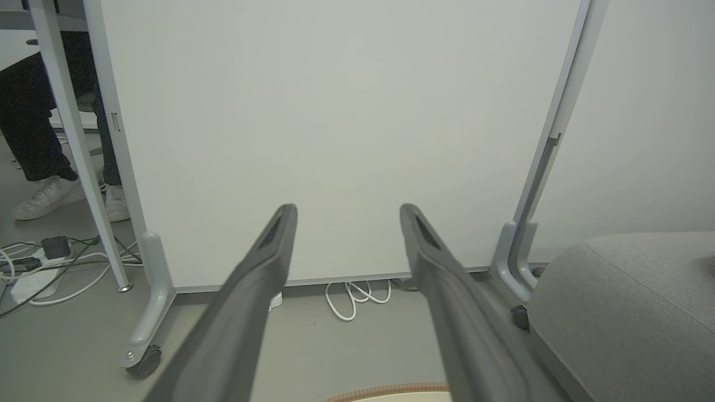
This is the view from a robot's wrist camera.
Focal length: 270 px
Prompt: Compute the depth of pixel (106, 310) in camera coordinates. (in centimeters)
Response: Approximately 68.6 centimeters.

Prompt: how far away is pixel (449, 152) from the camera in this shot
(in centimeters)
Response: Approximately 66.5 centimeters.

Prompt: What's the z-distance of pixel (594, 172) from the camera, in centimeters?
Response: Approximately 77.2 centimeters.

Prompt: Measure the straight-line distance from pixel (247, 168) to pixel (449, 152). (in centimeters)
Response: Approximately 47.0 centimeters.

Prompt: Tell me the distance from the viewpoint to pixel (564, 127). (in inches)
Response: Approximately 27.4 inches.

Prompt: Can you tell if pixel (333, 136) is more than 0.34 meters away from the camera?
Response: Yes.

